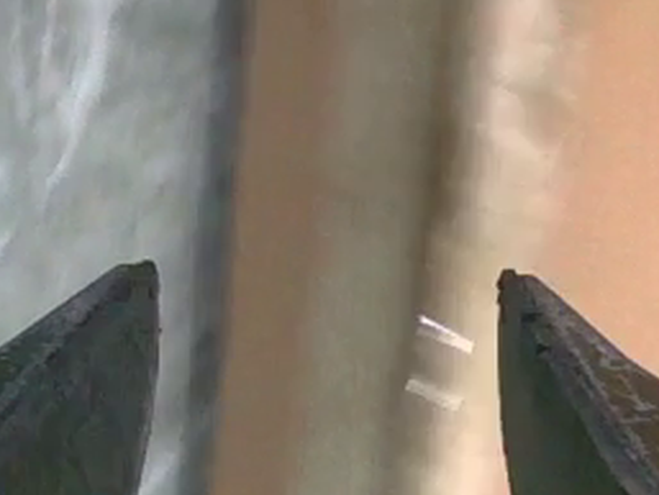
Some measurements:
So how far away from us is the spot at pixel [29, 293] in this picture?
21.3 centimetres

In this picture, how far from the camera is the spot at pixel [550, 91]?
17.1 centimetres

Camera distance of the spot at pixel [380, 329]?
18.5 centimetres

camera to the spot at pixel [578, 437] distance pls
9.3 centimetres

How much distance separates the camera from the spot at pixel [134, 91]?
20.7 centimetres

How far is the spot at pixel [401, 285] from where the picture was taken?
18.0 centimetres

